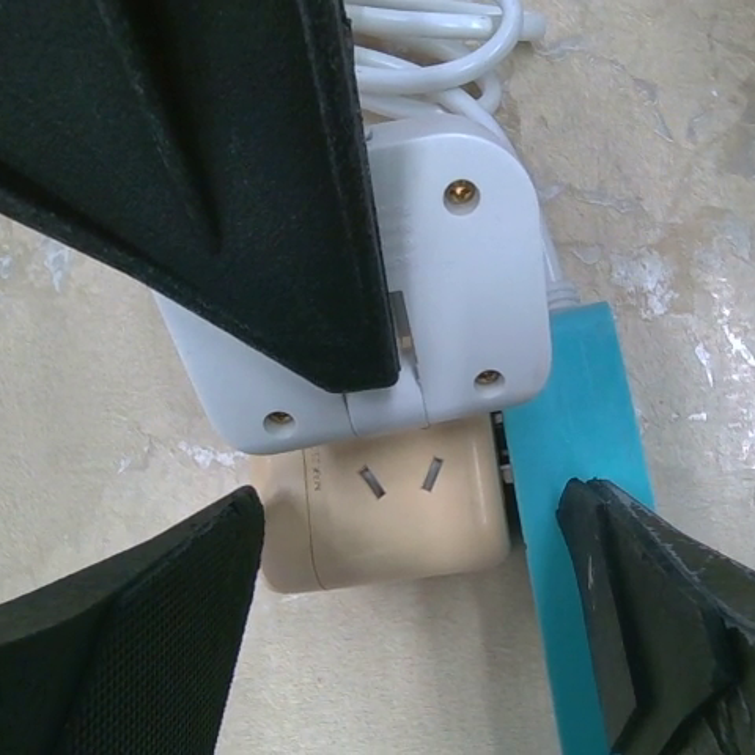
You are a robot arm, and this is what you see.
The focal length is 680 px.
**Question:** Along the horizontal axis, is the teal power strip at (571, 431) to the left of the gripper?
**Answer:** Nope.

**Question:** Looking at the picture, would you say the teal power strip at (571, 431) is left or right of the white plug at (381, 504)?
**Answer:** Right.

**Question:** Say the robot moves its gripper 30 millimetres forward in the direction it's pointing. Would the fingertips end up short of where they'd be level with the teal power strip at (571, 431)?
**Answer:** Nope.

